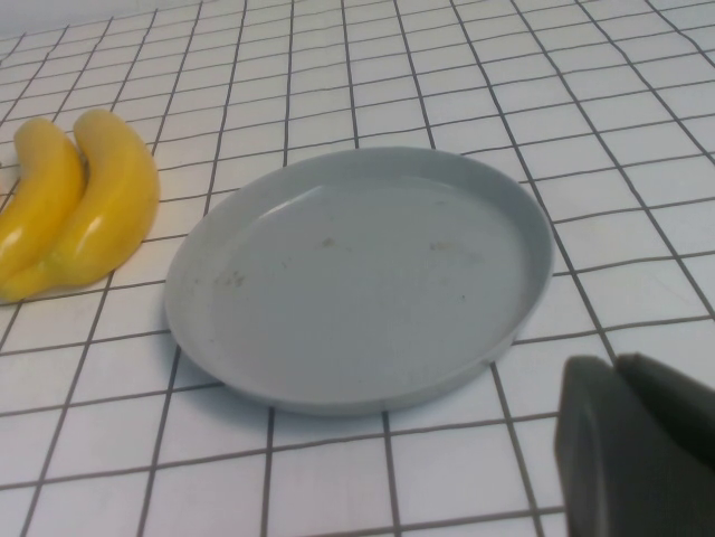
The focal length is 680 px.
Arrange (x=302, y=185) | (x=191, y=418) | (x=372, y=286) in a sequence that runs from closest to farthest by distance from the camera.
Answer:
(x=191, y=418)
(x=372, y=286)
(x=302, y=185)

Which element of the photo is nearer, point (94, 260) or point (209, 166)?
point (94, 260)

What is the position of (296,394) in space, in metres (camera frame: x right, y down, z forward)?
(-0.026, 0.049, 0.301)

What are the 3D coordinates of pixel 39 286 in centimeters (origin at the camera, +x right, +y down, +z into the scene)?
(-17.7, 0.2, 38.4)

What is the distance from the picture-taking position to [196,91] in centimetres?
57.0

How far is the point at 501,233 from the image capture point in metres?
0.36

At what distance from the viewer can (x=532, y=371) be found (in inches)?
11.47

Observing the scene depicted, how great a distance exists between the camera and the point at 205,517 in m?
0.27

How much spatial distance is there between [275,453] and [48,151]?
0.907 ft

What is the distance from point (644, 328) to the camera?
0.30 m

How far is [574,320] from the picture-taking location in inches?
12.17

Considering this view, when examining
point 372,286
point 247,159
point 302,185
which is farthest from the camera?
point 247,159

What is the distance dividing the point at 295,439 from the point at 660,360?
0.16 metres

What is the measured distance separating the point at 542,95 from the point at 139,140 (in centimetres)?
27.4

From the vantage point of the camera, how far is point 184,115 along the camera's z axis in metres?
0.54

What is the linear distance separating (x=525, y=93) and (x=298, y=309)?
0.795ft

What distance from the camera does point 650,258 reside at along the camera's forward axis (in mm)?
330

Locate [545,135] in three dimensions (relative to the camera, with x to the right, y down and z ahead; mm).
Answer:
(119, -92, 427)

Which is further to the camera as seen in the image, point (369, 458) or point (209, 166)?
point (209, 166)

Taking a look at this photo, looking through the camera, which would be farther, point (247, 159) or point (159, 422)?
point (247, 159)

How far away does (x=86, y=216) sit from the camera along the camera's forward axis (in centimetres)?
38.4

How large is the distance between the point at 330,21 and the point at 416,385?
1.468ft

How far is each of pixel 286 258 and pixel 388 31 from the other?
1.004 ft
